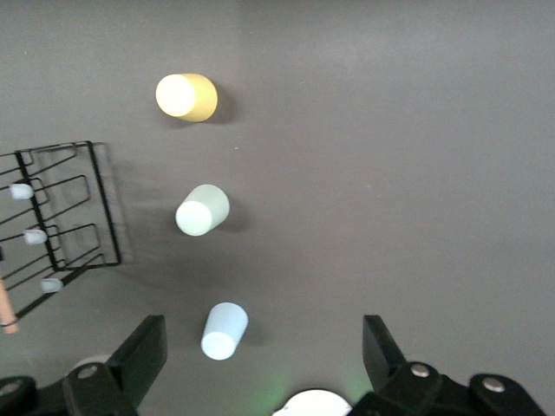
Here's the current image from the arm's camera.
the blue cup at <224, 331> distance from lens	575 millimetres
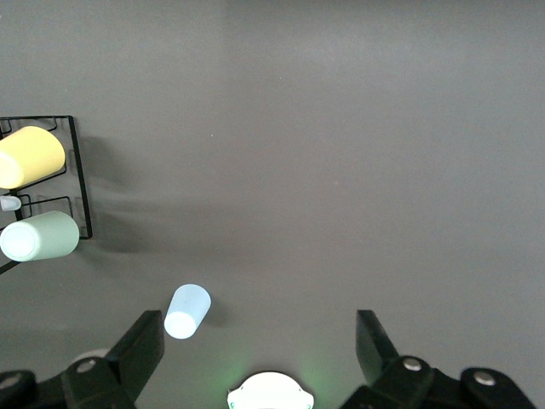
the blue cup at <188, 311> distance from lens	586 millimetres
